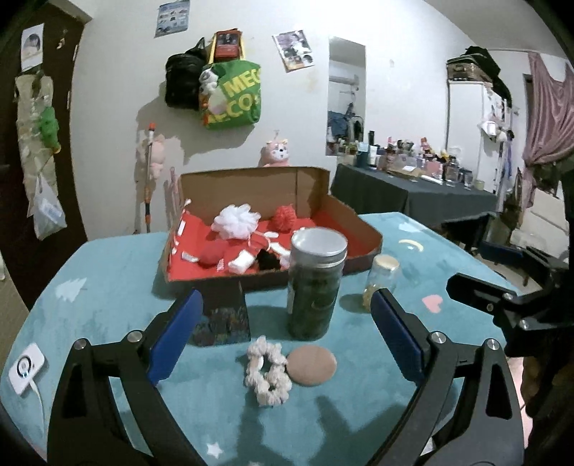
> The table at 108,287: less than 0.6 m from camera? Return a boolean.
true
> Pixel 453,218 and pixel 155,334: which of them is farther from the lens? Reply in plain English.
Of the pair pixel 453,218 and pixel 155,334, the one farther out is pixel 453,218.
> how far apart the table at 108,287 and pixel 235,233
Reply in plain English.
A straight line from the table at 108,287 to pixel 235,233 would be 0.276 m long.
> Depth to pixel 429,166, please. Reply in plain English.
The estimated depth of pixel 429,166 from the camera is 1.305 m.
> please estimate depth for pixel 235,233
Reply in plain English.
Relative to the camera, pixel 235,233 sits at a depth of 0.434 m.
